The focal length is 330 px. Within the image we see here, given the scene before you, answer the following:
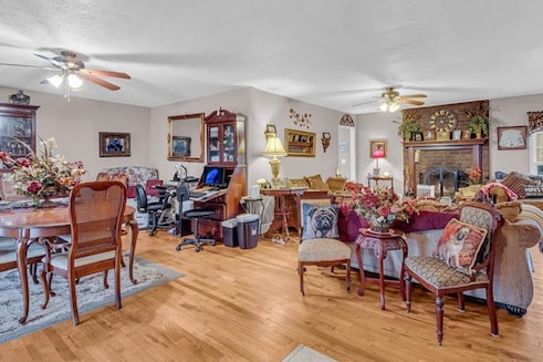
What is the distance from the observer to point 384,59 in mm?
3852

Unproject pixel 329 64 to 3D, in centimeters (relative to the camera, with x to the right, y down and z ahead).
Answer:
(74, -148, 410)

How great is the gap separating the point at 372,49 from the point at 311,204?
1828 mm

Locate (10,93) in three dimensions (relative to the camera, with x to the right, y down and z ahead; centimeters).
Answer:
(-407, -138, 541)

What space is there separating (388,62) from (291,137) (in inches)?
101

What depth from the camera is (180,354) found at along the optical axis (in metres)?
2.41

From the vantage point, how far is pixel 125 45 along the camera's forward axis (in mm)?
3513

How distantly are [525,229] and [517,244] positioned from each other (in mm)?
140

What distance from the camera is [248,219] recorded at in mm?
4661

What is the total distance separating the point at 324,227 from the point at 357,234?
0.35 metres

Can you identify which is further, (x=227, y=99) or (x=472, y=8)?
(x=227, y=99)

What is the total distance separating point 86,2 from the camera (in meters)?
2.63

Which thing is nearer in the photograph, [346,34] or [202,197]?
[346,34]

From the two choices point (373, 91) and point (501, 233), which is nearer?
point (501, 233)

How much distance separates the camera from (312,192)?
4616mm

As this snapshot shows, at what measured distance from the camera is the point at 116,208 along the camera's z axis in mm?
2963

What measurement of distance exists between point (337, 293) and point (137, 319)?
1.74 m

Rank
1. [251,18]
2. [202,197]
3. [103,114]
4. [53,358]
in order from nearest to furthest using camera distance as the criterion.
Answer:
[53,358] < [251,18] < [202,197] < [103,114]

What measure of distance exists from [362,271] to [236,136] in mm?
3005

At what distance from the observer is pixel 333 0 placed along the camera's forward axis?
99.5 inches

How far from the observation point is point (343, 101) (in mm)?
6505

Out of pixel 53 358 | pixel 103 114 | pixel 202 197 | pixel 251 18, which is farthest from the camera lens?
pixel 103 114

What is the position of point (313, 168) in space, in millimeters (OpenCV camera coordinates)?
(892, -266, 6915)
